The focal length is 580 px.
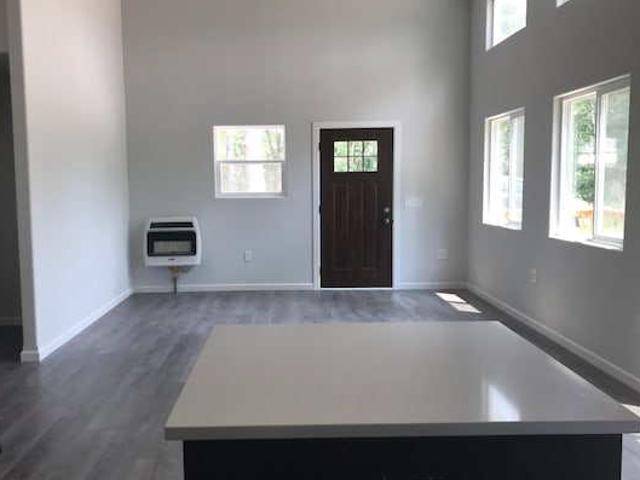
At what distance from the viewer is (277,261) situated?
7.50 m

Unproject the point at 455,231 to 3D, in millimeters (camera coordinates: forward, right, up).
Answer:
(7498, 1718, 106)

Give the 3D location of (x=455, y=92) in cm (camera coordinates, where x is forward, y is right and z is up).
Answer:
(735, 168, 183)

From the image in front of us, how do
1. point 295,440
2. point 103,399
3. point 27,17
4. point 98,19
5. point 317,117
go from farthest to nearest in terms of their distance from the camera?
point 317,117, point 98,19, point 27,17, point 103,399, point 295,440

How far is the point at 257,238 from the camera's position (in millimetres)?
7457

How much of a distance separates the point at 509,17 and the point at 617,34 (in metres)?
2.47

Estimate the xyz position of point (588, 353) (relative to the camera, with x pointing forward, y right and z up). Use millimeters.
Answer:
(4437, 2004, -852)

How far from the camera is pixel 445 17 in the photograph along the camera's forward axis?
727 centimetres

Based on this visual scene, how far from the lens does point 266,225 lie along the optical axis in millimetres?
7445

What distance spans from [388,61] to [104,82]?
3397 mm

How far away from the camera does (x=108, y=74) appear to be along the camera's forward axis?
21.5ft

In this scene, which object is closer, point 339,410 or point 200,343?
point 339,410

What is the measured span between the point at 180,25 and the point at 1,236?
133 inches

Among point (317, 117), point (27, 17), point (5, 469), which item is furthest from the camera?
point (317, 117)

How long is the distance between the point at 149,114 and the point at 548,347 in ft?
17.4

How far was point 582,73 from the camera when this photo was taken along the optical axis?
4.51 metres

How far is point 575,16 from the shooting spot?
4613 mm

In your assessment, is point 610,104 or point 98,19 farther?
point 98,19

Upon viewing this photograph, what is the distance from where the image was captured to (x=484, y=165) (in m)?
6.90

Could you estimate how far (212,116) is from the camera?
23.9 ft

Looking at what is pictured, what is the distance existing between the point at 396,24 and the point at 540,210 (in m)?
3.28

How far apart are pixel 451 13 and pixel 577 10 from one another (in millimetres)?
2902

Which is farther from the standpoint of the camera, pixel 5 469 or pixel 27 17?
pixel 27 17
